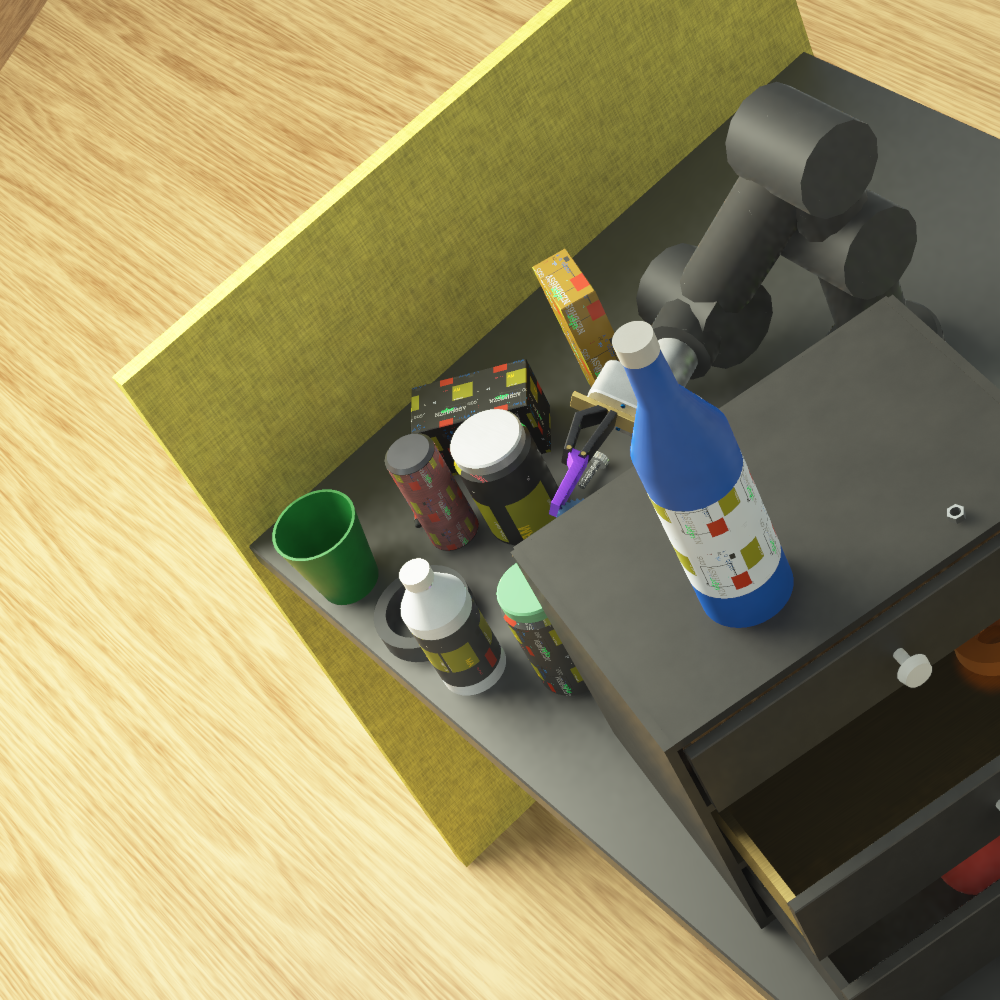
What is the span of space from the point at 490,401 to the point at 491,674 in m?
0.305

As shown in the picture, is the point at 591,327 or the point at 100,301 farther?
the point at 100,301

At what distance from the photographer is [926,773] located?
1836 millimetres

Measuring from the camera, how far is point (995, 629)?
189.9cm

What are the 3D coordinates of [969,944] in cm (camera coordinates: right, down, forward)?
(37.1, 35.1, 178.5)

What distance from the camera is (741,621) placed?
175.7cm

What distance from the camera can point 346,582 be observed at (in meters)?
2.287

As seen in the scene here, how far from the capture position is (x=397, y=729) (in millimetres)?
2707

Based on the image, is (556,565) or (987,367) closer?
(556,565)

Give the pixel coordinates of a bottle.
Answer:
(450,629)

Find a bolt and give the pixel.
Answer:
[597,464]

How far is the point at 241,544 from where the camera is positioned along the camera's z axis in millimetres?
2417

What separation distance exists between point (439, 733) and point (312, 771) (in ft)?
1.305

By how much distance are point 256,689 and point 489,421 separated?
1115 millimetres

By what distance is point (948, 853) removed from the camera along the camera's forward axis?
1.760 m

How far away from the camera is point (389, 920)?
9.520ft

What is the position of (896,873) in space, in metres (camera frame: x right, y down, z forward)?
(0.306, 0.288, 1.742)

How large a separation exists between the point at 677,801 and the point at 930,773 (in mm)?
213

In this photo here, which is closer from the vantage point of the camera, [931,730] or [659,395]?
[659,395]
